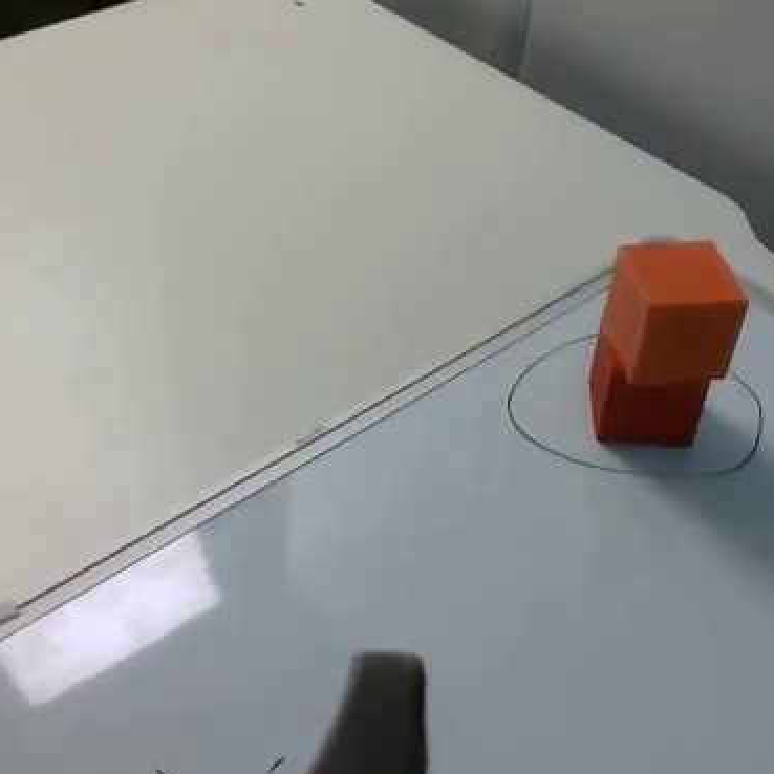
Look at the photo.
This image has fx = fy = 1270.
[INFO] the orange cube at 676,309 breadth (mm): 70
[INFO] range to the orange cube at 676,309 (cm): 59.7
